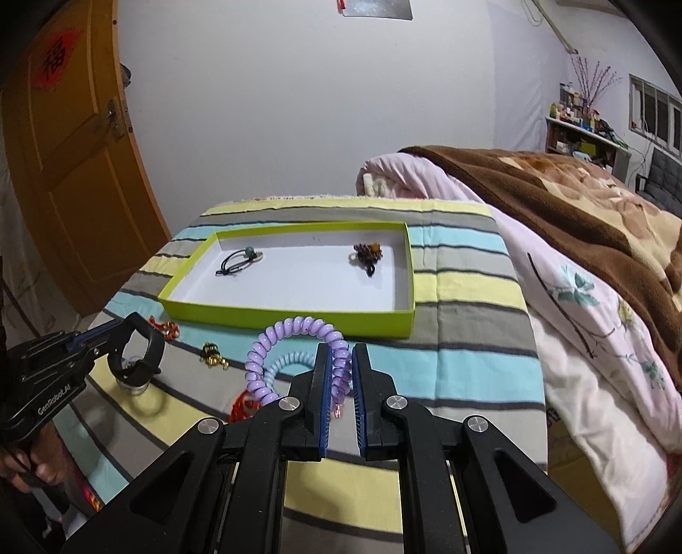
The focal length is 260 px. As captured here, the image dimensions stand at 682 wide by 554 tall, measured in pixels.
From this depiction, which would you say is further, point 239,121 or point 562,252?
point 239,121

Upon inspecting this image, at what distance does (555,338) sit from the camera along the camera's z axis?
0.975ft

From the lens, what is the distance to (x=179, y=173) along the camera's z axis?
1.081 m

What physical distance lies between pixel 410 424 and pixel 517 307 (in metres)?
0.226

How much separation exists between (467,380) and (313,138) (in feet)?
4.267

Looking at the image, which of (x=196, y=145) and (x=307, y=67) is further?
(x=196, y=145)

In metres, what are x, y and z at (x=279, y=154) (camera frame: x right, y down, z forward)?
(-0.297, -0.660, 1.178)

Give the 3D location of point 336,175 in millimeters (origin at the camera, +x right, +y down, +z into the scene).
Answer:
(-14, -593, 1322)

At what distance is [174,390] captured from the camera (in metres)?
0.200

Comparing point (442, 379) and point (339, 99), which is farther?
point (339, 99)

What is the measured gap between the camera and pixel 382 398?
3.20 inches

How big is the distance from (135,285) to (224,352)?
260 millimetres

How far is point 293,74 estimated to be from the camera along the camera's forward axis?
0.928 metres

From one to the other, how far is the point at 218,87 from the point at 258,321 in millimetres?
1255

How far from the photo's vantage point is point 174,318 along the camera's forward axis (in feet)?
0.883

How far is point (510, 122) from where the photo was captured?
129.0cm

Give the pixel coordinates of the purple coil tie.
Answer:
(290, 333)

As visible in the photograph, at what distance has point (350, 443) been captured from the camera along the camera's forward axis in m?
0.160
